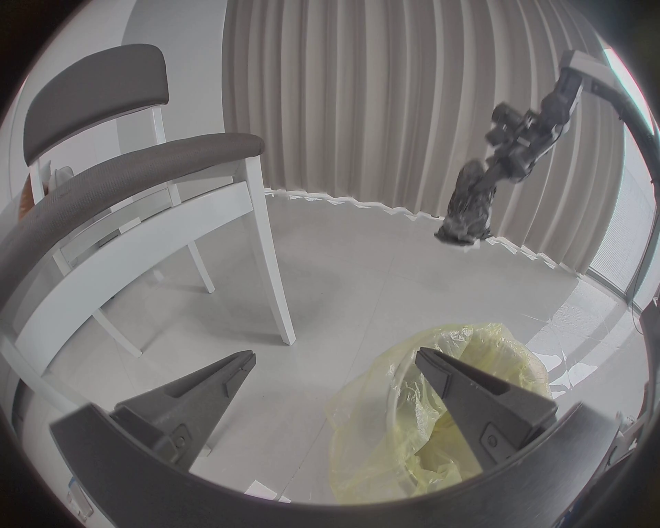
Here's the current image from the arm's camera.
Find the distance between the spot at <310, 409> and the spot at <203, 171>. Use centimeters.
Answer:
About 46.8 cm
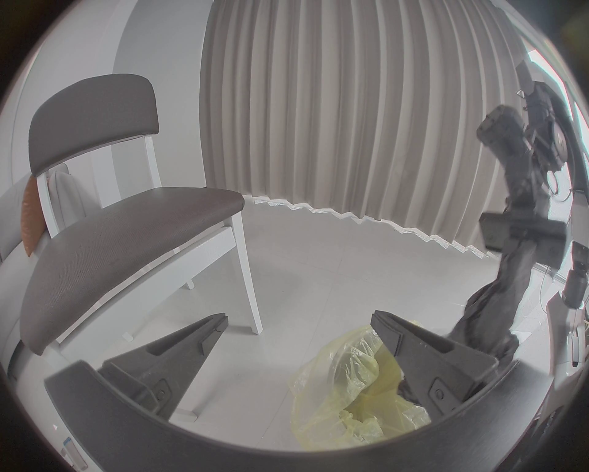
Find the distance between the spot at <369, 244> and the spot at <223, 282>. Use centimeters.
Answer:
About 89.4 cm
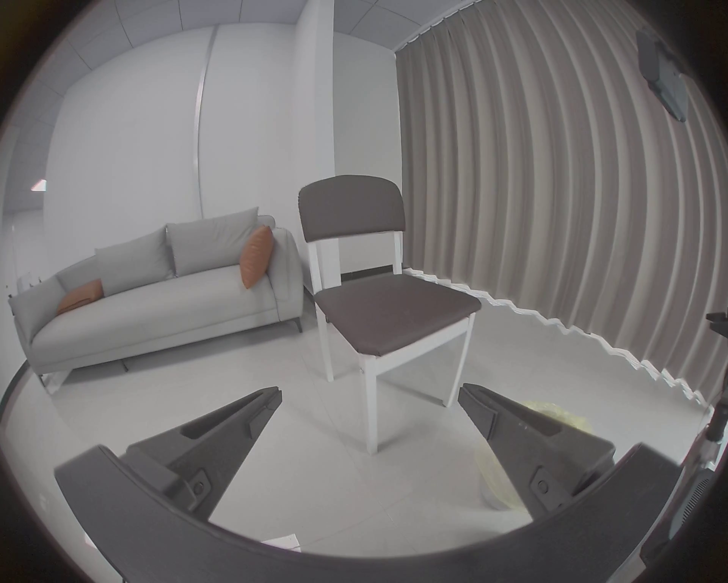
Find the distance between the spot at <447, 422> and the spot at <324, 447>. Use centimeters.
Answer:
About 44.1 cm
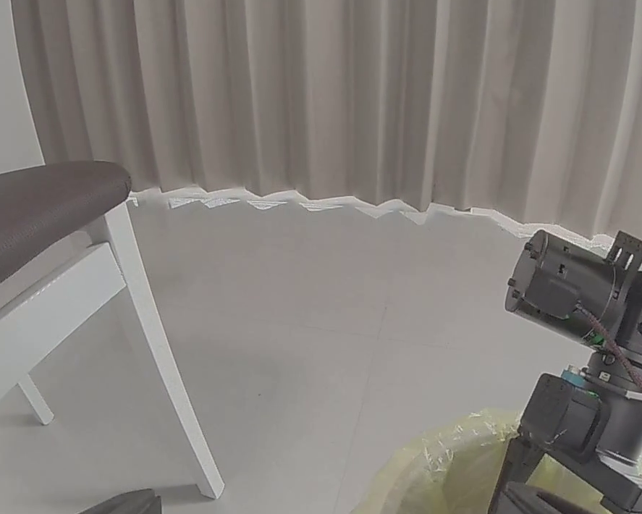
Find the distance between the spot at <400, 356> and the spot at <263, 501>. Use centimeters.
Answer:
About 35.8 cm
